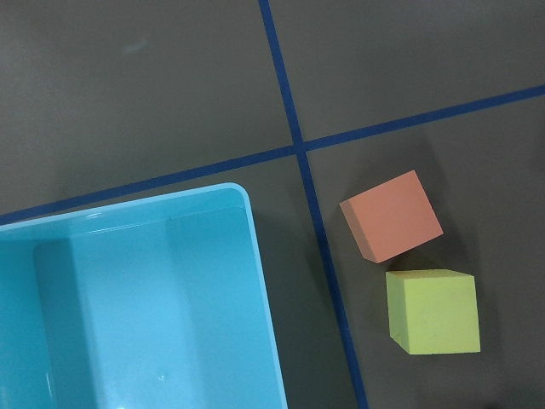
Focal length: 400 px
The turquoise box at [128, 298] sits 40.0cm from the camera.
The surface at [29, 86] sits 41.3cm from the camera.
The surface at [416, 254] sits 39.9cm from the camera.
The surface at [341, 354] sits 39.6cm from the camera.
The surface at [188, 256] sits 40.1cm from the camera.
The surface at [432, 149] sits 40.2cm from the camera.
